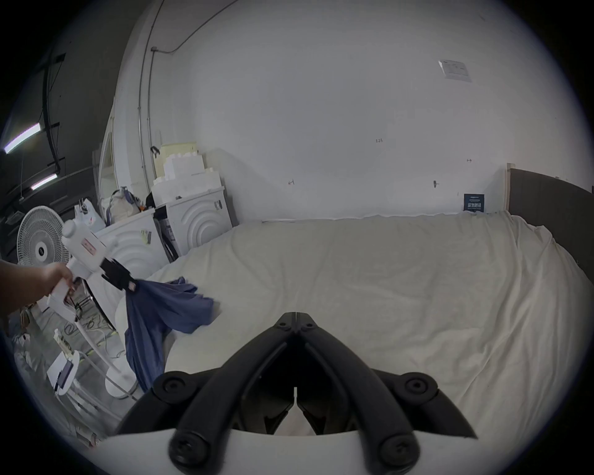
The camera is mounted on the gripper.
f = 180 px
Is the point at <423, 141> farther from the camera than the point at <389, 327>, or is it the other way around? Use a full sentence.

Between the point at <423, 141> and the point at <389, 327>, the more distant from the lens is the point at <423, 141>.

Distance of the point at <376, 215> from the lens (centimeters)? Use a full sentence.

The picture puts the point at <376, 215> at a depth of 103.0 centimetres.

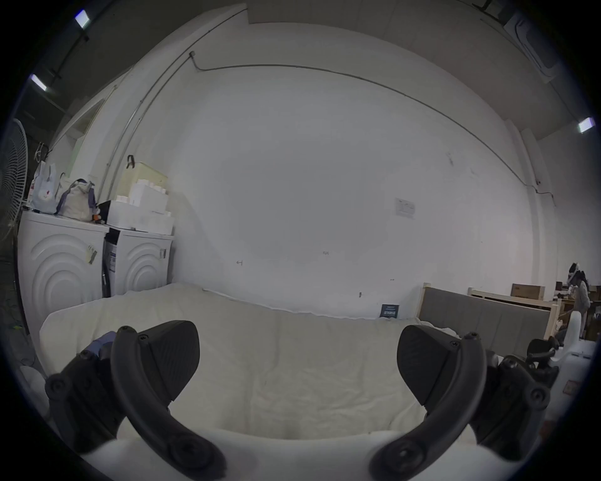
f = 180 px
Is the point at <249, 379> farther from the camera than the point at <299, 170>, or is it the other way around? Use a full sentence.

Between the point at <249, 379> and the point at <299, 170>, the more distant from the lens is the point at <299, 170>.

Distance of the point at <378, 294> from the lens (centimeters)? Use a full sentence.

The picture puts the point at <378, 294> at a depth of 134.2 centimetres.

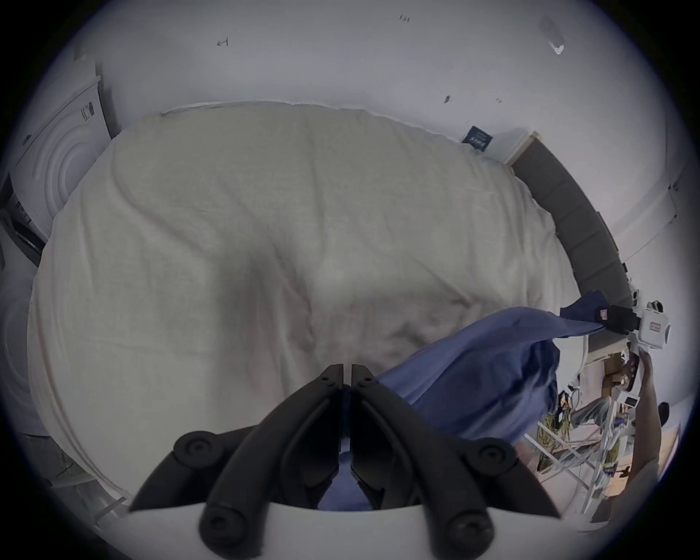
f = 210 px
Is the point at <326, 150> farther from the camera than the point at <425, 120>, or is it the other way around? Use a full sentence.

Between the point at <326, 150> and the point at <425, 120>, the more distant from the lens is the point at <425, 120>.

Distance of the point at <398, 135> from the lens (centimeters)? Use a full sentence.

The picture puts the point at <398, 135> at a depth of 58.8 centimetres.

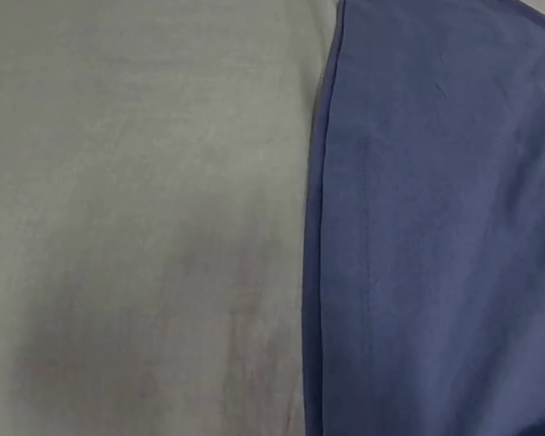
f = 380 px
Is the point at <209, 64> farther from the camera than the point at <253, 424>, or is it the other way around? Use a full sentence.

Between the point at <209, 64> and the point at <253, 424>, the more distant from the lens is the point at <209, 64>.

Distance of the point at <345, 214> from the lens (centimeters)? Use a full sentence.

The picture puts the point at <345, 214> at a depth of 16.1 centimetres.

